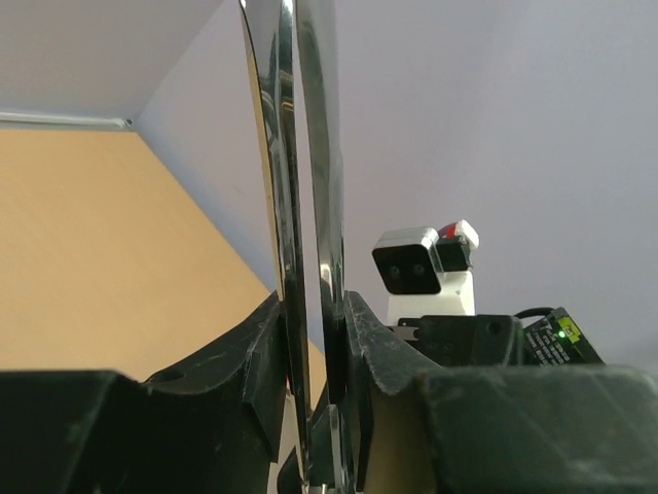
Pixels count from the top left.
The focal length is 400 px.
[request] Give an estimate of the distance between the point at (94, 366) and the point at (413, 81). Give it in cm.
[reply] 60.7
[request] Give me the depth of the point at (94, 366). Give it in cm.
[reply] 45.3
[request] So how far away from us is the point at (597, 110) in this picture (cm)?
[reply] 58.8
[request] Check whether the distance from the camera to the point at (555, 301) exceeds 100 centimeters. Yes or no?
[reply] No.
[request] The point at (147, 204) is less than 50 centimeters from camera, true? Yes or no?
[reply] No.
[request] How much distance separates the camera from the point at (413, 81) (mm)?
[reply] 651
